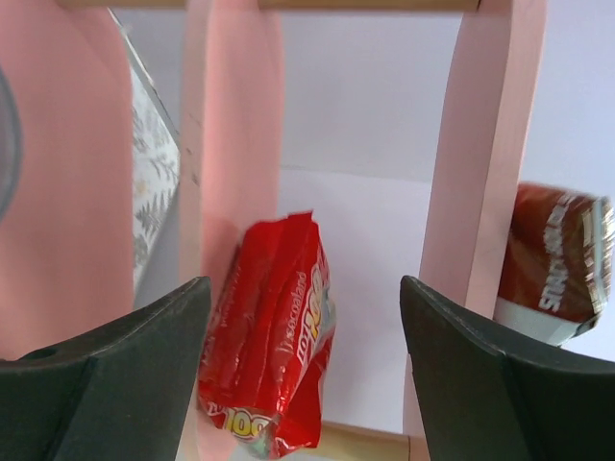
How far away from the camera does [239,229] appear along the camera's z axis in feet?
0.93

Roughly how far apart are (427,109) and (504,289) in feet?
1.09

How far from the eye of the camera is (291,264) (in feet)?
0.81

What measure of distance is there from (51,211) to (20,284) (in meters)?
0.06

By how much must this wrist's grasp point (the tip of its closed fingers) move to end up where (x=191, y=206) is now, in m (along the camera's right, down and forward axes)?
(-0.066, -0.036, 0.069)

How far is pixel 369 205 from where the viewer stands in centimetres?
58.7

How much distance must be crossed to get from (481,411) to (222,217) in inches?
7.88

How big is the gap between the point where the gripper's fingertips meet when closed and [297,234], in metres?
0.11

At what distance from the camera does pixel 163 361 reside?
0.10 m

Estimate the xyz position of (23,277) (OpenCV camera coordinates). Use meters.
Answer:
(-0.223, 0.033, 0.293)

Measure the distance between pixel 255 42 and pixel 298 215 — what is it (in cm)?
13.0

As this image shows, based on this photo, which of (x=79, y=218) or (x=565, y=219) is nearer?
(x=565, y=219)

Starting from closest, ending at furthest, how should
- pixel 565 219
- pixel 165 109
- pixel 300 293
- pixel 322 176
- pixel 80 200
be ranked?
pixel 565 219, pixel 300 293, pixel 80 200, pixel 165 109, pixel 322 176

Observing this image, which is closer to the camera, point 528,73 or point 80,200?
point 528,73

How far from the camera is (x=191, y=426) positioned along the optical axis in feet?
0.81

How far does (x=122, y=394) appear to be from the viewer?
78 mm

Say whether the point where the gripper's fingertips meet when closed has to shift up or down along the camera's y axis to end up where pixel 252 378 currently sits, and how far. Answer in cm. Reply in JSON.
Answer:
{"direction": "down", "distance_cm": 6.3}

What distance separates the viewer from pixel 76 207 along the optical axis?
13.32 inches

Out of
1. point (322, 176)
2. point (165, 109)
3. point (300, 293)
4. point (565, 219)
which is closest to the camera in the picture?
point (565, 219)

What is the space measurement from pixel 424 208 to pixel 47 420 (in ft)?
1.85

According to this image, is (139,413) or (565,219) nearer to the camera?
(139,413)

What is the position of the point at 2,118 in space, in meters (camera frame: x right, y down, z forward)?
(-0.177, -0.067, 0.216)

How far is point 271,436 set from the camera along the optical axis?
0.861 ft

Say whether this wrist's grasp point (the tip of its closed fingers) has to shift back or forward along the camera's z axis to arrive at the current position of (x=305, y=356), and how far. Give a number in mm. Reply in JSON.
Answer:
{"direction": "forward", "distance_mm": 87}

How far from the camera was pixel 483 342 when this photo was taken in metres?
0.08

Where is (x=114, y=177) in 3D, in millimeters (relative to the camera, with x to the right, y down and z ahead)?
(-199, -59, 386)

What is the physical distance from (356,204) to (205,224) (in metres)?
0.39
